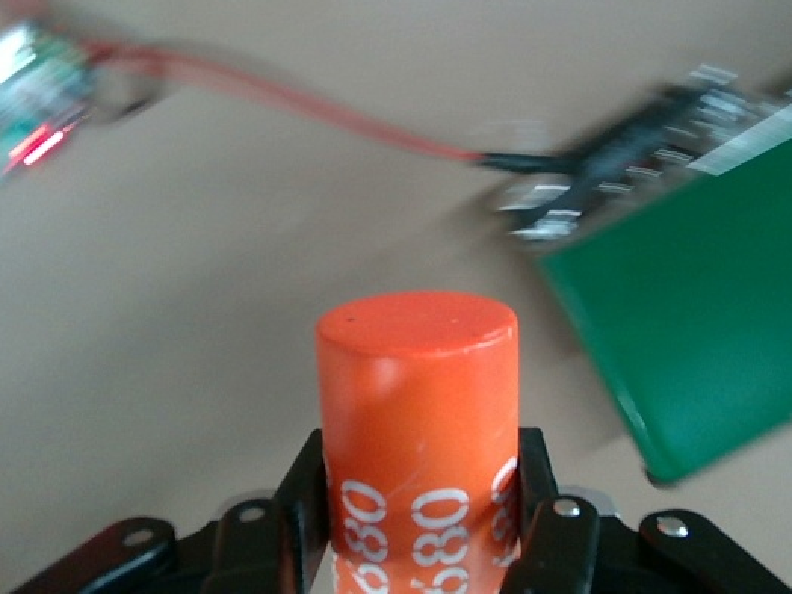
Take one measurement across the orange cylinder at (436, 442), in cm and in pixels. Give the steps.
True span ≈ 4.3 cm
Edge pixels: (324, 442), (517, 442)
Span in the image = 517 − 324 = 193 px
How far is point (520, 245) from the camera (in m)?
0.323
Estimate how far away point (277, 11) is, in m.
0.268
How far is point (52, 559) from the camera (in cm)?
34.4
